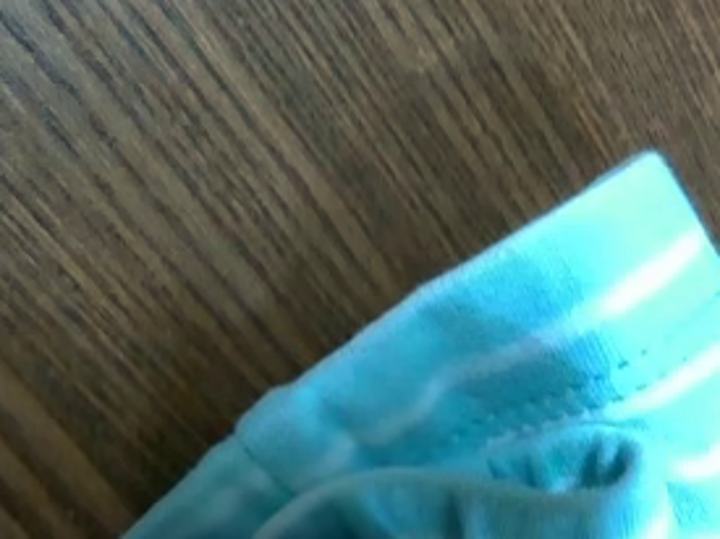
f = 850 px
camera depth of the point at 307,508: 3.5 inches
Euclidean the point at 276,391–the point at 543,35: 2.0 inches
3D dist the point at 409,22 to the point at 365,333: 1.4 inches
the point at 543,35 depth value: 3.9 inches
